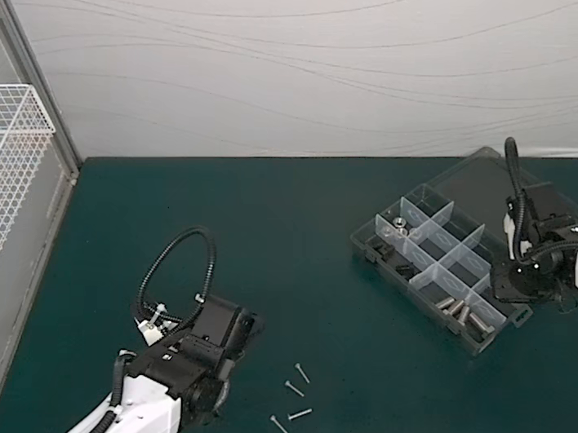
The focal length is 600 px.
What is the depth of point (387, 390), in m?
0.92
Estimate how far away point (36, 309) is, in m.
1.02
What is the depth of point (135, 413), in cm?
54.1
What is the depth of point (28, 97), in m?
0.76
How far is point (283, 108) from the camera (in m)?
1.18
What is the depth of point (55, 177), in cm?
123.8
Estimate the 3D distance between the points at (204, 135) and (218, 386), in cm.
70.3
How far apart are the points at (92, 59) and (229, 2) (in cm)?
28.6
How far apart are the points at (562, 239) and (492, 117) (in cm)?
59.3
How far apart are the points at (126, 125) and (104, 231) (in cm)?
22.7
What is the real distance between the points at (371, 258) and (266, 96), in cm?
37.8
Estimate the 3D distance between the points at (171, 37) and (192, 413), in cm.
69.8
